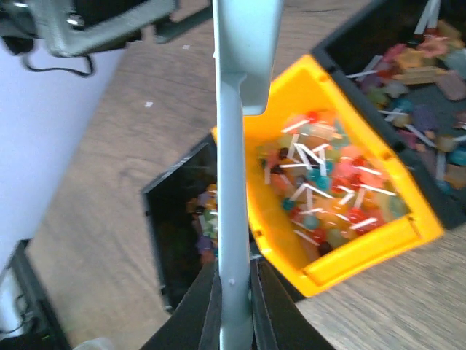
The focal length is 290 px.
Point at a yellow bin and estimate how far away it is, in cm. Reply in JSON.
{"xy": [304, 89], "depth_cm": 27.7}
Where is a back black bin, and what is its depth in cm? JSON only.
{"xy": [386, 25], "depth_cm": 25.3}
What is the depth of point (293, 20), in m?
0.38
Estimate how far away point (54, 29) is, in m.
0.17
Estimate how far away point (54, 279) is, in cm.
55.1
